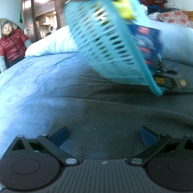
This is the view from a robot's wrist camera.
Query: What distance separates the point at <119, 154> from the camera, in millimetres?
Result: 109
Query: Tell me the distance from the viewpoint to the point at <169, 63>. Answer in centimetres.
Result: 38.6
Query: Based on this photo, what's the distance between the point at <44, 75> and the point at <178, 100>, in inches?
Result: 15.4
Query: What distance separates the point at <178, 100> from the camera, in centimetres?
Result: 16.9
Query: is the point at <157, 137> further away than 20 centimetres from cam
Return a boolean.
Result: False
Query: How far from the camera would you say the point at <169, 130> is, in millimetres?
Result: 120
